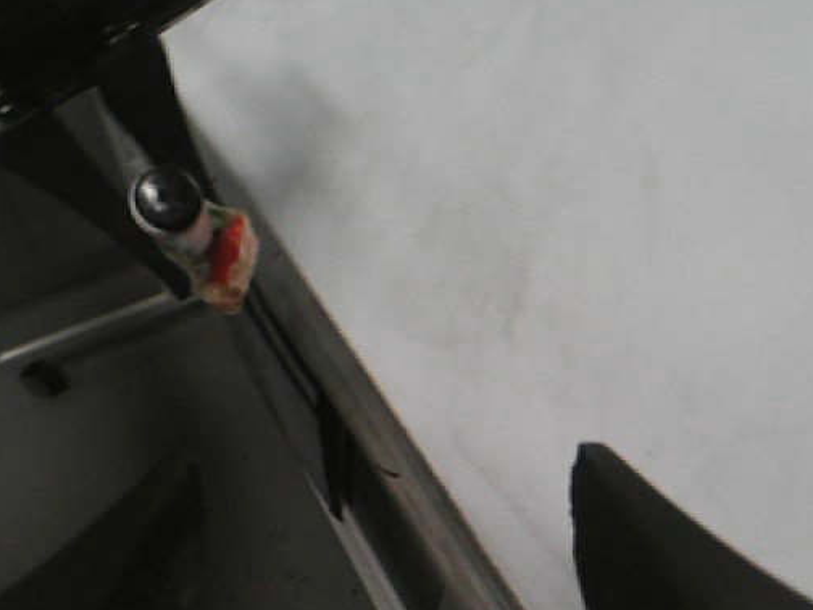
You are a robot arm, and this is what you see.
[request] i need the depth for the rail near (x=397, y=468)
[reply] Depth: 29.4 centimetres.
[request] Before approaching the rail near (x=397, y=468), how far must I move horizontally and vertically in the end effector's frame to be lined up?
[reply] Move the gripper 0.5 centimetres right and 9.5 centimetres down.
